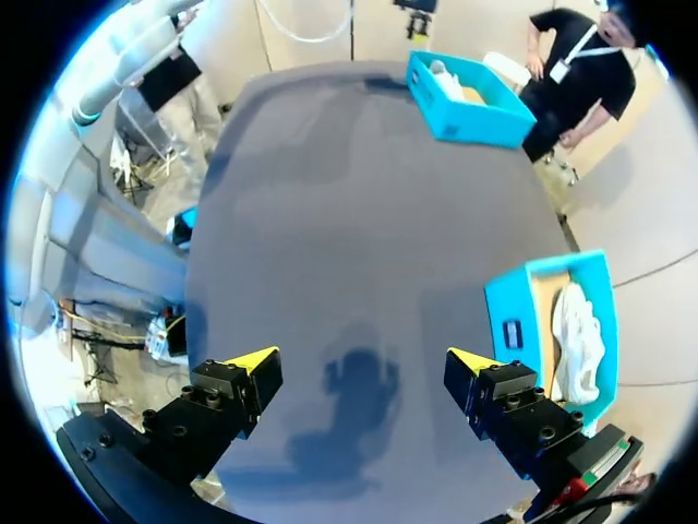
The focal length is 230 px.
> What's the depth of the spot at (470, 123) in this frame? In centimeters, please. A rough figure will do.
47
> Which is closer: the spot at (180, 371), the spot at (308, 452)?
spot at (308, 452)
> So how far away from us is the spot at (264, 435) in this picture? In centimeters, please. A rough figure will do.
33
